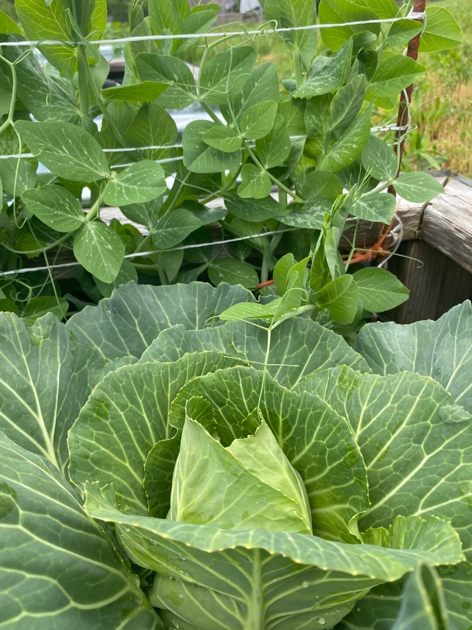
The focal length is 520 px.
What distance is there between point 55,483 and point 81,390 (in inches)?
6.8

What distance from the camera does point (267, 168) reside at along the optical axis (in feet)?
2.91

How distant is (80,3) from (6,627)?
2.42 ft

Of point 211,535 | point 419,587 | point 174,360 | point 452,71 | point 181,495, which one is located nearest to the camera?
point 419,587

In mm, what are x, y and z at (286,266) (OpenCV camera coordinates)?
(77, -74, 806)

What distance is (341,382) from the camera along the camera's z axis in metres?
0.63

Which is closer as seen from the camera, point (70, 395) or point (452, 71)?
point (70, 395)

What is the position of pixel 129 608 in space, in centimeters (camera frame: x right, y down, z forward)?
(-11, 30, 53)

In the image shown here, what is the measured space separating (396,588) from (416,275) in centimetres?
86

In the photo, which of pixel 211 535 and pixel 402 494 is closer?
pixel 211 535

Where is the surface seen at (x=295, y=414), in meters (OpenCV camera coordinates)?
(0.06, 0.10, 0.56)

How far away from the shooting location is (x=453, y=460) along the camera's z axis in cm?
55

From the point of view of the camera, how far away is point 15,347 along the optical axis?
682 mm

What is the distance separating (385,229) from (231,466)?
784 mm

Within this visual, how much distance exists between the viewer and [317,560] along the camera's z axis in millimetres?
365

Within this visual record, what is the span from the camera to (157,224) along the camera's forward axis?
90 cm

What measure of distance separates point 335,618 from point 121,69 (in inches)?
118

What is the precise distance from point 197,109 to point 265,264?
59.2 inches

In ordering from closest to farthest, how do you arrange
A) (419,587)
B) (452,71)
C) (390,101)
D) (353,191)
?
1. (419,587)
2. (353,191)
3. (390,101)
4. (452,71)

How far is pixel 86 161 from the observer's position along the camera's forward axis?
0.77 meters

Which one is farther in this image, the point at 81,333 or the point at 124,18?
the point at 124,18

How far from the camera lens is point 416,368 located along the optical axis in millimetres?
766

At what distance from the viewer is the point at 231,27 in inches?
36.7
